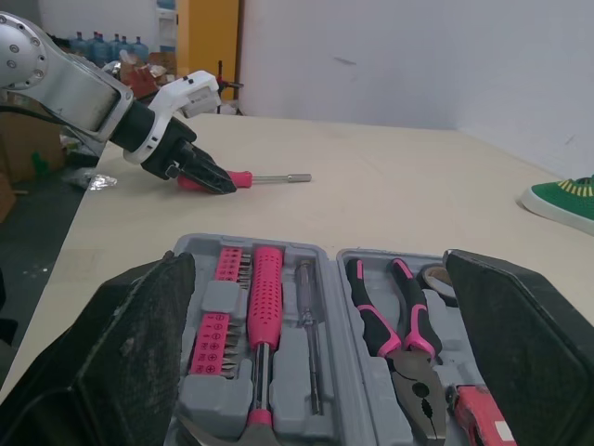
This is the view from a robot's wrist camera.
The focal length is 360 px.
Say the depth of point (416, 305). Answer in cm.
24.9cm
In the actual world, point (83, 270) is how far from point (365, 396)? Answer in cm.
21.4cm
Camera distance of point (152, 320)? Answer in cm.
7.0cm
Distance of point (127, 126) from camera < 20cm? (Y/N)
N
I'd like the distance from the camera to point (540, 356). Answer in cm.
6.2cm
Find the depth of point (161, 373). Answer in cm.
7.2cm
